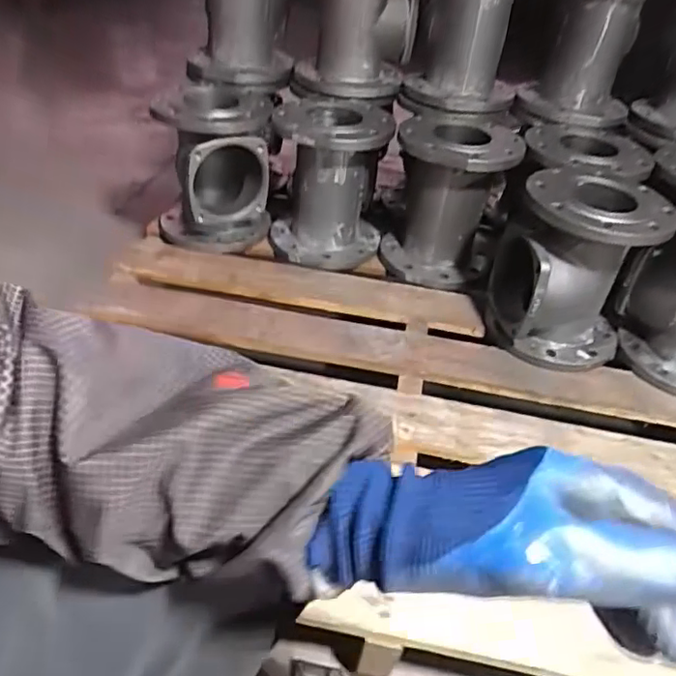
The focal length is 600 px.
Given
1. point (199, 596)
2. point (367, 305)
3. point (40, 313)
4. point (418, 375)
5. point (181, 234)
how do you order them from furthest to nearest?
point (181, 234) > point (367, 305) > point (418, 375) > point (199, 596) > point (40, 313)

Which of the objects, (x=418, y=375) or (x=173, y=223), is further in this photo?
(x=173, y=223)

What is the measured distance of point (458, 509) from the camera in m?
0.24

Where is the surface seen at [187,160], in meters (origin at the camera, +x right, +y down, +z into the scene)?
(-0.254, -0.298, 1.024)

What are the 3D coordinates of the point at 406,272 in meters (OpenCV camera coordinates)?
(0.125, -0.119, 1.118)

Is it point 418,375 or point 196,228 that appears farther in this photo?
point 196,228

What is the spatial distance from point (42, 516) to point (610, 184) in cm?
89.9

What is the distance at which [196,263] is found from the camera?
111.1 cm

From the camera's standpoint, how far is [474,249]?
3.817 ft

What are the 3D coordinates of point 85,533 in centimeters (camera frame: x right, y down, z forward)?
(-10.9, 8.5, 25.5)

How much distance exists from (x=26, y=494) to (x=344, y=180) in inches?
35.76

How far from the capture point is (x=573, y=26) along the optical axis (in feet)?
3.51

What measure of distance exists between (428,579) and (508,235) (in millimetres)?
856

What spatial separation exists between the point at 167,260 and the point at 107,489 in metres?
0.88

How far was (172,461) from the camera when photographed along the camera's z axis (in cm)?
25.4

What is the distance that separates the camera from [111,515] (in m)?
0.26

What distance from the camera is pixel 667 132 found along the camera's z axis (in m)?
1.07

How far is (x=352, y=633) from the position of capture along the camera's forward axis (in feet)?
2.00

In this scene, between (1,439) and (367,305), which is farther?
(367,305)

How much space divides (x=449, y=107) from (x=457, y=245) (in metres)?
0.24

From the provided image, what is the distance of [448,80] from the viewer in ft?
3.55

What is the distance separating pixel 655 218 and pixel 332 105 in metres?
0.57

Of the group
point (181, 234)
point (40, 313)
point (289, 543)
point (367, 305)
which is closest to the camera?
point (289, 543)
